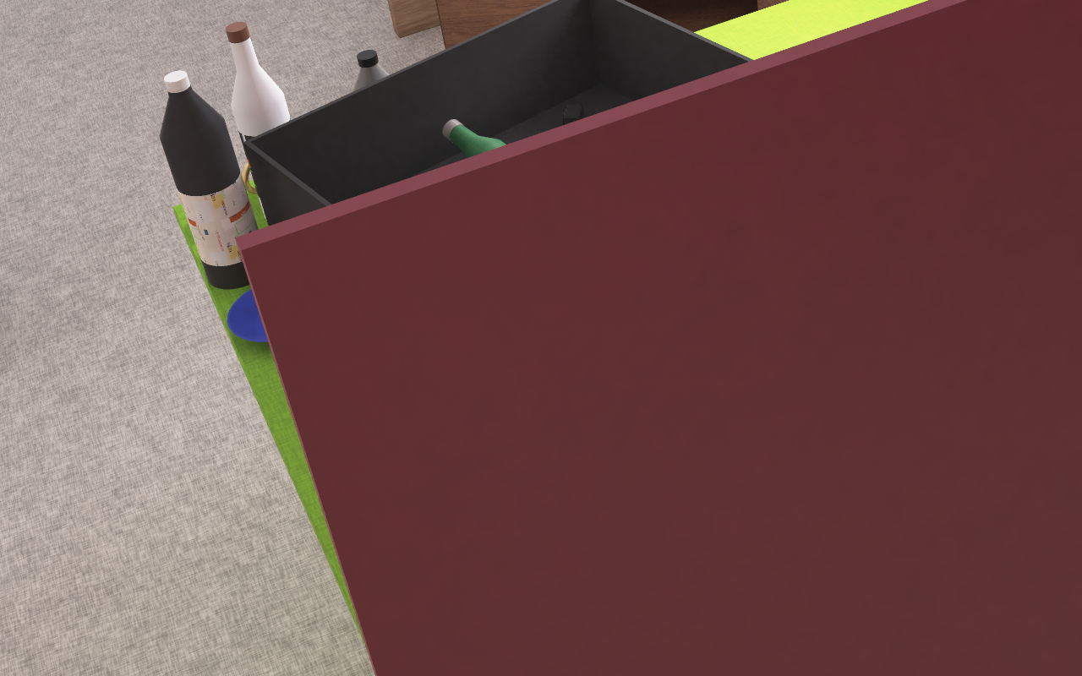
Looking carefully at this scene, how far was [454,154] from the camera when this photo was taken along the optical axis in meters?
2.39

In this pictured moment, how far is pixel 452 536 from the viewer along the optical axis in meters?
1.42

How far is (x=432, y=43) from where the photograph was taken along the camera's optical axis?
4.38 m

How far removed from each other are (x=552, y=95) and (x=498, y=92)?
105mm

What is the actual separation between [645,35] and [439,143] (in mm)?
344

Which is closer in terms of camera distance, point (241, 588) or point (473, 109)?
point (473, 109)

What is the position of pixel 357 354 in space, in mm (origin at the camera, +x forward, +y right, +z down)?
(1270, -148, 13)

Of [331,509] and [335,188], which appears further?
[335,188]

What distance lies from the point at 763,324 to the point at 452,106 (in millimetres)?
1031

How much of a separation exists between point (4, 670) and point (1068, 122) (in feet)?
6.76

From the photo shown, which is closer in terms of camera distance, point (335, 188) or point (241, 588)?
point (335, 188)

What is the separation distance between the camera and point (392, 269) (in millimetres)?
1240

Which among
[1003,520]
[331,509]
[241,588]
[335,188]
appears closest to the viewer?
[331,509]

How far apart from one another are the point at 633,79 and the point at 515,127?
19.5 cm

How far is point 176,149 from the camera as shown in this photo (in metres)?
2.06

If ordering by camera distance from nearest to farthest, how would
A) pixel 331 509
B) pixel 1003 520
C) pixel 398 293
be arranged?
pixel 398 293
pixel 331 509
pixel 1003 520

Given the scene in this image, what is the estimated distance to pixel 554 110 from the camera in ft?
8.04

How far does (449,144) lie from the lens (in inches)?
93.40

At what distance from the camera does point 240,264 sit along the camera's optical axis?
217.1cm

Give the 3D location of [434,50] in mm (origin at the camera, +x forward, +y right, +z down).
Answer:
(4346, -295, -794)

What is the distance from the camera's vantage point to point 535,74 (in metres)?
2.41

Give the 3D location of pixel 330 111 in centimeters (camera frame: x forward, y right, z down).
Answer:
(222.4, -29.6, -31.9)

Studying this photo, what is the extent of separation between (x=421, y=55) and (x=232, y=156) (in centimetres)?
229.6
